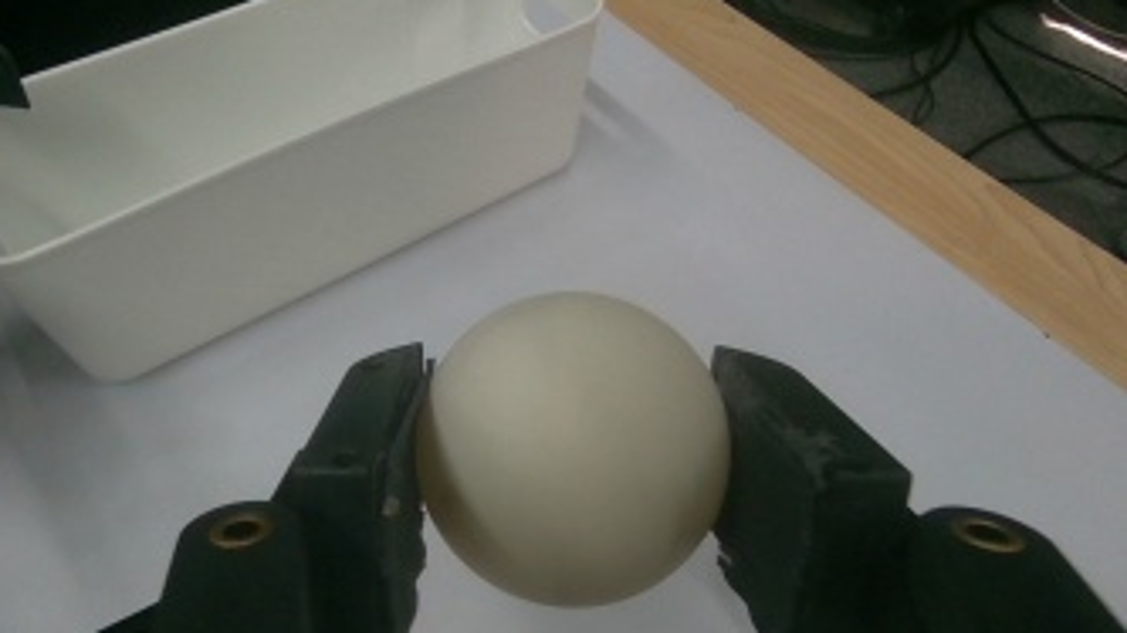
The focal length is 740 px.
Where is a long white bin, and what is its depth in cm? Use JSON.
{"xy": [116, 187], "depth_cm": 34.8}
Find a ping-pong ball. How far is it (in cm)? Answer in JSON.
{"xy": [577, 448], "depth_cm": 7.2}
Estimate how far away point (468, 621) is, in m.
0.274
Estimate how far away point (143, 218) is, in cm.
26.2
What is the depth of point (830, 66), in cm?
144.3
